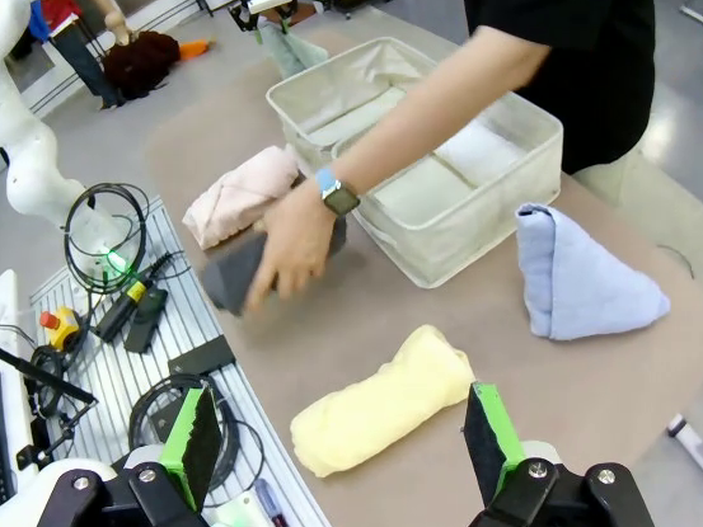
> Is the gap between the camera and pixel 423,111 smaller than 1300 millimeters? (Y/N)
Y
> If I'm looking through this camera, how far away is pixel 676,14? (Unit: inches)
91.9 inches from the camera.
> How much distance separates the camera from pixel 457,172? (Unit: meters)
Approximately 0.751 meters.
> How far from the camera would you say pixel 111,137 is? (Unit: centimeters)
Estimated at 290.7 centimeters.
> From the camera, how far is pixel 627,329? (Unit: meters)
It's 0.519 meters away.
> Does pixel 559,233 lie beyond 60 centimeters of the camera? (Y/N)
N
